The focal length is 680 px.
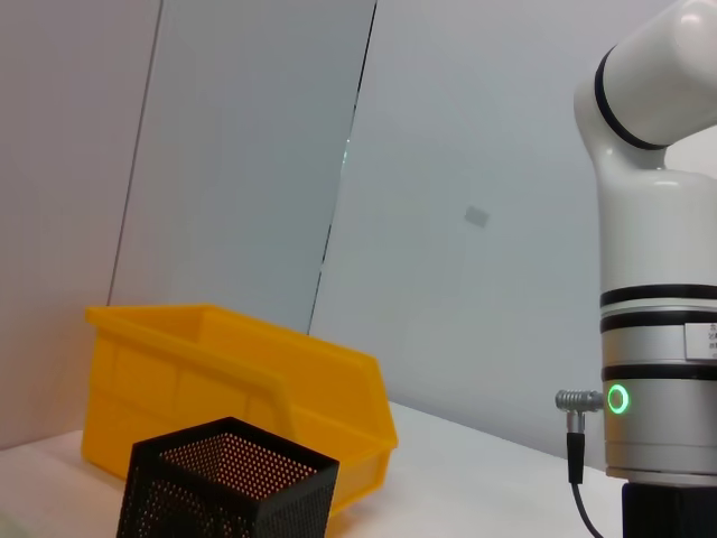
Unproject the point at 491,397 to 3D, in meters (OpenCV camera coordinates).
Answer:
(0.183, 0.164, 0.891)

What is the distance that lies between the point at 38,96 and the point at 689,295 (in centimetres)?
43.3

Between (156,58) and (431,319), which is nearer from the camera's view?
(156,58)

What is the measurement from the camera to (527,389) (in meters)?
0.88

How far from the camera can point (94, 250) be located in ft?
1.86

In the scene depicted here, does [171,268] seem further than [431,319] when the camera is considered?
No

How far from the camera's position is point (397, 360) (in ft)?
3.06

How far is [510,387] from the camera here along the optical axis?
0.88 meters

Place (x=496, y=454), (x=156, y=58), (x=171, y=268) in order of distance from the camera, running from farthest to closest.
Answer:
1. (x=496, y=454)
2. (x=171, y=268)
3. (x=156, y=58)

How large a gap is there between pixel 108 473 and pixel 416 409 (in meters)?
0.48

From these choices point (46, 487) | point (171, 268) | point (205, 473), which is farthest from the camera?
point (171, 268)

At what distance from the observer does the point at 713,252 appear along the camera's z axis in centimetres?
31.3

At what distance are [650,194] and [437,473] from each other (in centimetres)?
42.9

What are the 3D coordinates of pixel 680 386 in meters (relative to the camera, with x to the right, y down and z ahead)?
(0.142, 0.049, 0.297)

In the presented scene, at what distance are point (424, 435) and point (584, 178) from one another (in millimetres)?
373

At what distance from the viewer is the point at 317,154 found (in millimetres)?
881

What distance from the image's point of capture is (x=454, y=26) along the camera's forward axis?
0.90 m

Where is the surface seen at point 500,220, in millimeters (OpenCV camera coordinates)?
(193, -67, 886)

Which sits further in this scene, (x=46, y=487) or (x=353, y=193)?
(x=353, y=193)

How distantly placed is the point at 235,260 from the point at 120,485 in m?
0.31

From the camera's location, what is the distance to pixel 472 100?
89.7 centimetres

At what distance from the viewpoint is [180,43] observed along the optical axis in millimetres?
604

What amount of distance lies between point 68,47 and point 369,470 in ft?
1.25
